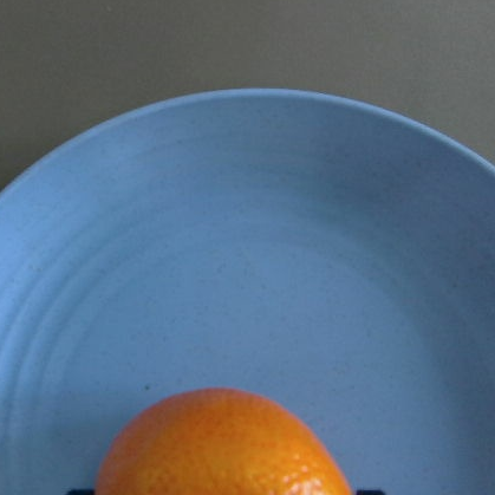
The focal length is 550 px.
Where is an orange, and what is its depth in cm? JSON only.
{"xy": [207, 441], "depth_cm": 13.3}
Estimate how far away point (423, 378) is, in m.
0.181
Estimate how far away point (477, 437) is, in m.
0.175
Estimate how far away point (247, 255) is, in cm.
19.3
